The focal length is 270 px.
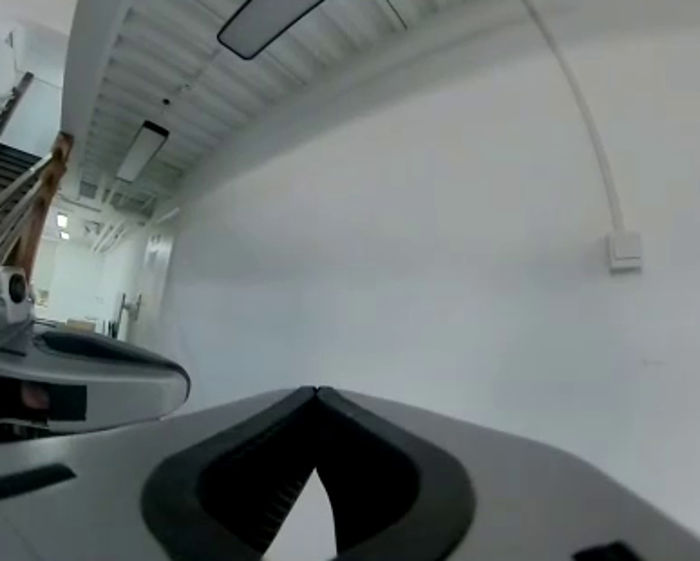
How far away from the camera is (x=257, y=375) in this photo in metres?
1.23

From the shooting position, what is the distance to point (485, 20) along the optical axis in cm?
80.1

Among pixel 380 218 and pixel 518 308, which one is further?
pixel 380 218

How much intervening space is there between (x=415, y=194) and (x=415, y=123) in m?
0.31

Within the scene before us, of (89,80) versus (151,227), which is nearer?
(89,80)

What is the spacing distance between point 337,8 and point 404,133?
79.1 cm

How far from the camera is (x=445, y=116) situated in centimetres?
87.5

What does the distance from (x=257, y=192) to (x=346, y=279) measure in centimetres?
90.0

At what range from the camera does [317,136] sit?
1.29 meters

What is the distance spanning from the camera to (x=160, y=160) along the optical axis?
2.27m

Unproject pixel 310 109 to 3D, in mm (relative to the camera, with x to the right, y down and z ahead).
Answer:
(-213, -973, 1376)

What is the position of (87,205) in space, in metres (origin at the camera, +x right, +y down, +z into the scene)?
(-3.593, -0.975, 2.710)

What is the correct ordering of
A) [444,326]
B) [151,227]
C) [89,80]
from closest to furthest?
1. [444,326]
2. [89,80]
3. [151,227]

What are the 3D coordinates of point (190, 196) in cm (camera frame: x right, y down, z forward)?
(-152.1, -79.5, 228.7)

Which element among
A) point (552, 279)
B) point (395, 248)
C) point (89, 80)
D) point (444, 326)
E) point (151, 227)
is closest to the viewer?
point (552, 279)

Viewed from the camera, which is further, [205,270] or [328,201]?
[205,270]

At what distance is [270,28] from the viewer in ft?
2.56

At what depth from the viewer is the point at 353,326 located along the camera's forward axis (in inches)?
38.06

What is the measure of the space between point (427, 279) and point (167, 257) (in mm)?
2539

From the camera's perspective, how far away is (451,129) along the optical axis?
2.803 ft

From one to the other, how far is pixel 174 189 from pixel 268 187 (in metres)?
1.99

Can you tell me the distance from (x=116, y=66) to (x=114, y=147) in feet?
3.89

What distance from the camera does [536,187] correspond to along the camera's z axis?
26.64 inches
